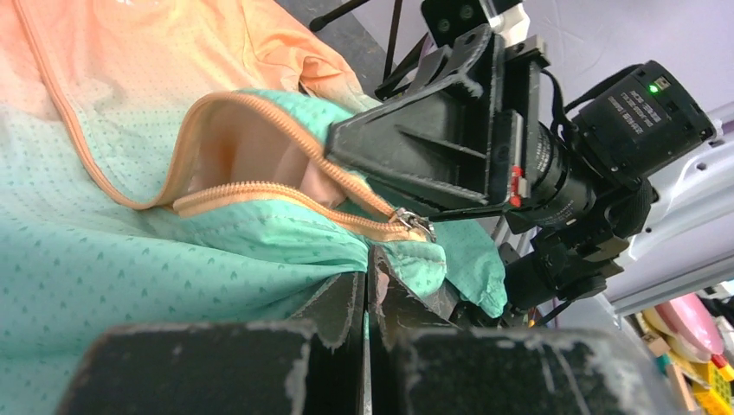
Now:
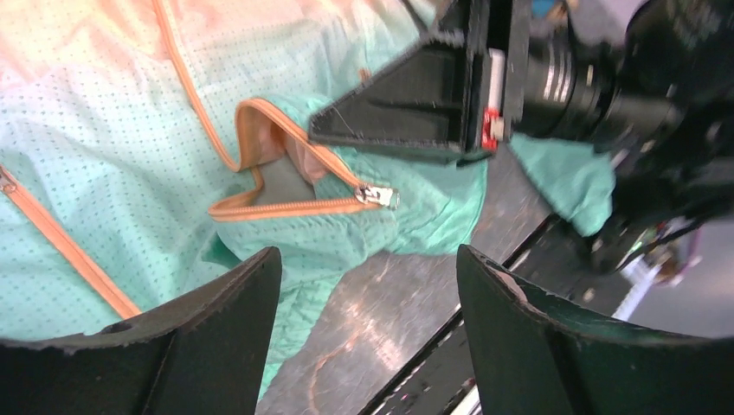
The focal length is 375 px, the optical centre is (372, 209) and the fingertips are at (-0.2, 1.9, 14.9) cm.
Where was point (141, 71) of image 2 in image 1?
[11, 128]
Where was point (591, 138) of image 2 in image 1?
[539, 212]
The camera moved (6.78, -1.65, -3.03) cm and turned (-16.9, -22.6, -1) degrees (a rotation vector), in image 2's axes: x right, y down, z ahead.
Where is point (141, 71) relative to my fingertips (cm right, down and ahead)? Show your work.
Same point in image 1: (11, 128)
Lens distortion: small
With the camera's turn undone = (11, 128) rotated by (16.9, 22.6, 1) degrees = (208, 32)
Shift in x = 208 - 141 = 67 px
Pixels from centre = 208 - 372 = -164 px
Depth = (focal length · move right - pixels from centre · move ahead) / shift = (375 · 6.78 - (-164) · (-3.03)) / 67 = (2542.5 - 496.92) / 67 = 2045.58 / 67 = 30.5 cm
Right of the camera ≈ -19.1 cm
Down from the camera ≈ -11.3 cm
Offset = (right, down, depth) - fingertips = (-19.1, -11.3, 30.5) - (-0.2, 1.9, 14.9) = (-18.9, -13.2, 15.6) cm
If I closed now, would that point be between the fingertips? no
